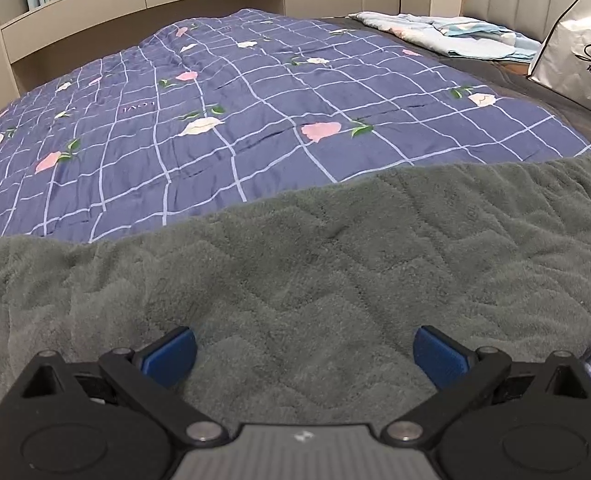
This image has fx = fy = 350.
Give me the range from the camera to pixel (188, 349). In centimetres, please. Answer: 12.9 cm.
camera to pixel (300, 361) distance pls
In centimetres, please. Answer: 14.6 cm.
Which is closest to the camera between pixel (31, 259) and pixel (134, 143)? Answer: Pixel (31, 259).
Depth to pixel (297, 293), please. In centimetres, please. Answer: 16.5 cm.
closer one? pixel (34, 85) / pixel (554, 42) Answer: Pixel (554, 42).
